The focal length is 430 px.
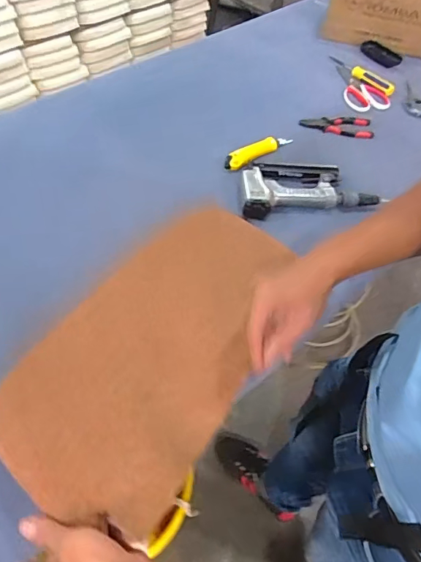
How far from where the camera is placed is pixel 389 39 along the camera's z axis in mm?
1058

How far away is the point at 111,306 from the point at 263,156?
1.551 ft

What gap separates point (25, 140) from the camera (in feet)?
2.707

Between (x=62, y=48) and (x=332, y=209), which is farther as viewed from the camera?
(x=62, y=48)

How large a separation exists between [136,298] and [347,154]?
22.94 inches

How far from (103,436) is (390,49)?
3.806 feet

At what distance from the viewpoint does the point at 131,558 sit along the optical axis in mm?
422

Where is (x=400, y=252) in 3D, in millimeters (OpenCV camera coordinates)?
(198, -31, 456)

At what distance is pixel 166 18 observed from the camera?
5.513 ft

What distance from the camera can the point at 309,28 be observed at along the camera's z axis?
1136 mm

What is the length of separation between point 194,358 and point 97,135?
58.1cm

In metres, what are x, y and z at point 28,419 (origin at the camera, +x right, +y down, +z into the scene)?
(-0.199, 0.149, 0.479)

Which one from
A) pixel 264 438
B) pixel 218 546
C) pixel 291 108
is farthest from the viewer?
pixel 264 438

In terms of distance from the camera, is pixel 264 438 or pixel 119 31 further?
pixel 119 31

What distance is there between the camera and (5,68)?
1.397 m

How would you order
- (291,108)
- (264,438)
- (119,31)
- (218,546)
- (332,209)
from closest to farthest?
(332,209) < (291,108) < (218,546) < (264,438) < (119,31)

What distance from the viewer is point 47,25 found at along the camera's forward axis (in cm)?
140.0

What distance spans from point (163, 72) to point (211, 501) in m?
1.128

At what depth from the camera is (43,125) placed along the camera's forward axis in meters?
0.840

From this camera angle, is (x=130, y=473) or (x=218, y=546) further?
(x=218, y=546)

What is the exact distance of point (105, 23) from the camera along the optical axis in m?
1.527

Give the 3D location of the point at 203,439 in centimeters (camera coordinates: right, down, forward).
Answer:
(-0.9, 17.5, 50.6)

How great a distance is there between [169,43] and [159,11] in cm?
16.5
